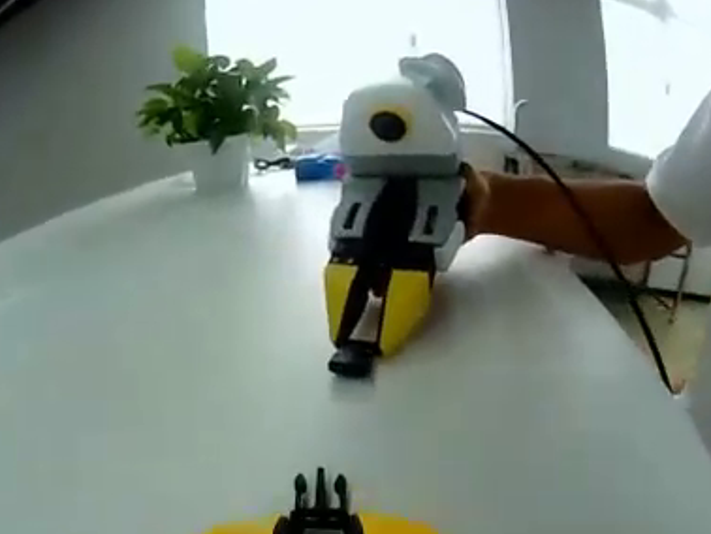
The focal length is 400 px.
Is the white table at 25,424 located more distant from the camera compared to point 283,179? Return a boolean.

False

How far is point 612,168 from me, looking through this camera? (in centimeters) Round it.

188

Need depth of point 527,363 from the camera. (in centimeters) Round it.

21

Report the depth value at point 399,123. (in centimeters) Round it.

25

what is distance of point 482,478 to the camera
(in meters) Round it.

0.13

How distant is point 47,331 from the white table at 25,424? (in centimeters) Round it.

13

